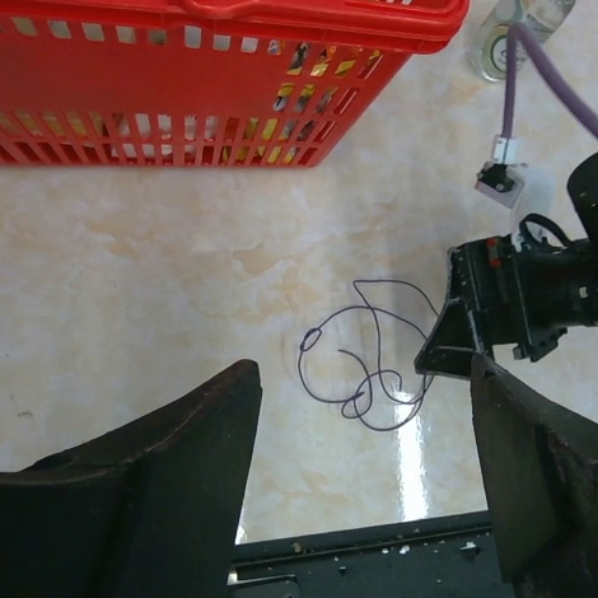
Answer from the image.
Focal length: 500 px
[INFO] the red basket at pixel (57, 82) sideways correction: Left: 0.18 m
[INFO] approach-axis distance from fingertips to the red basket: 0.21 m
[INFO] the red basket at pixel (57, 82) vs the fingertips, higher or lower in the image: Higher
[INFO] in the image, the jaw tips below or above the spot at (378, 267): Below
